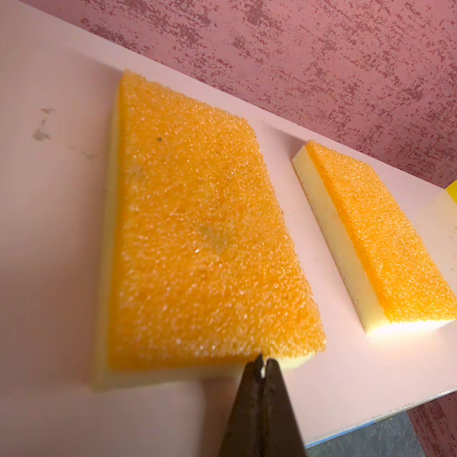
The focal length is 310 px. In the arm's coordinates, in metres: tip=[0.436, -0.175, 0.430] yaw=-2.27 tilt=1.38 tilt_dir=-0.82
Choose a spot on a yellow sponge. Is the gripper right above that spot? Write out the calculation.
Yellow sponge: at (207, 300)
Where the gripper would land: (240, 394)
Offset right in the image: about -0.023 m
Offset up in the image: about 0.015 m
Image right, in the arm's axes = (cos(yaw), sin(yaw)) = (cos(-2.27), sin(-2.27)) = (-0.644, -0.765)
Image up, in the arm's axes = (-sin(yaw), cos(yaw)) = (0.765, -0.644)
Move = offset right * image right + offset up * image up = -0.023 * (-0.644, -0.765) + 0.015 * (0.765, -0.644) = (0.026, 0.008) m
Goal = tip + move = (0.436, -0.175) + (0.026, 0.008) = (0.462, -0.167) m
Distance to move = sqrt(0.026^2 + 0.008^2) = 0.027 m
Lined up (within 0.02 m)? 0.027 >= 0.02, so no
